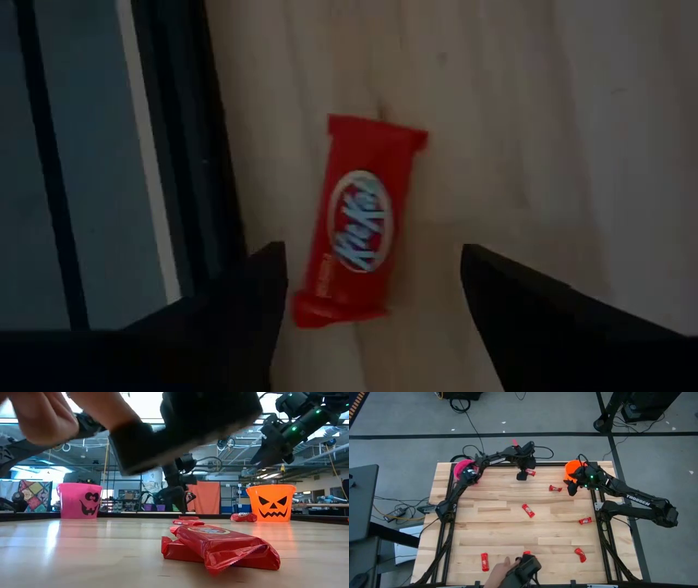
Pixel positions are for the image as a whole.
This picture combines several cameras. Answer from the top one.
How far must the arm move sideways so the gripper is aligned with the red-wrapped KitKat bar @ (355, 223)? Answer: The lateral shift required before the jaws line up with the red-wrapped KitKat bar @ (355, 223) is 0.9 centimeters left.
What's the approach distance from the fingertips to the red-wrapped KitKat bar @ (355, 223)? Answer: Along where the gripper points, the separation between its tips and the red-wrapped KitKat bar @ (355, 223) is 1.4 centimeters.
